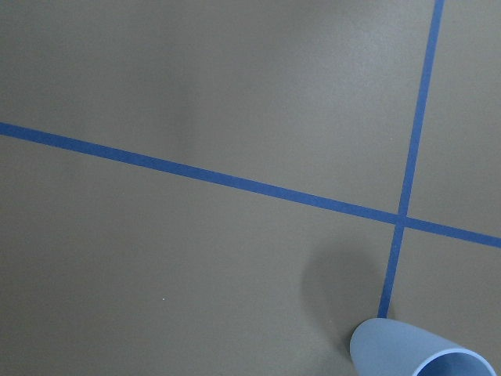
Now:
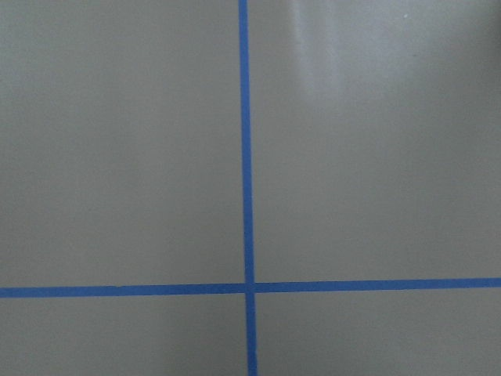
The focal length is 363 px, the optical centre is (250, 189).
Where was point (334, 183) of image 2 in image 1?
[107, 23]
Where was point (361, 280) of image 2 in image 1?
[109, 146]
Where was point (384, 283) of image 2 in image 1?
[137, 157]
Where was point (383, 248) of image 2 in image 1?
[147, 117]
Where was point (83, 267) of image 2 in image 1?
out of view
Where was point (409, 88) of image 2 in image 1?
out of view
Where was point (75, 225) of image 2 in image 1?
out of view
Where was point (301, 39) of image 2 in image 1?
out of view
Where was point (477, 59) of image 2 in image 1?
out of view
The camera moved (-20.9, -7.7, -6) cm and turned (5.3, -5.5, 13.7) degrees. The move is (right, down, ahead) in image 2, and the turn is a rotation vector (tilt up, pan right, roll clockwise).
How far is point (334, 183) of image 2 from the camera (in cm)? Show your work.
In image 1: (107, 23)
Lens distortion: small
Corrected for the turn = (107, 23) rotated by (-5.3, 5.5, -13.7) degrees = (121, 98)
Parallax in x = 121 - 334 = -213 px
Pixels from centre = 121 - 250 = -129 px
Depth = (focal length * move right - pixels from centre * move ahead) / parallax = (363 * (-20.9) - (-129) * (-6)) / (-213) = (-7586.7 - 774) / (-213) = -8360.7 / (-213) = 39.3 cm
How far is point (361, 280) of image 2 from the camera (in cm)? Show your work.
In image 1: (109, 146)
Lens distortion: small
Corrected for the turn = (109, 146) rotated by (-5.3, 5.5, -13.7) degrees = (146, 210)
Parallax in x = 146 - 361 = -215 px
Pixels from centre = 146 - 250 = -104 px
Depth = (focal length * move right - pixels from centre * move ahead) / parallax = (363 * (-20.9) - (-104) * (-6)) / (-215) = (-7586.7 - 624) / (-215) = -8210.7 / (-215) = 38.2 cm
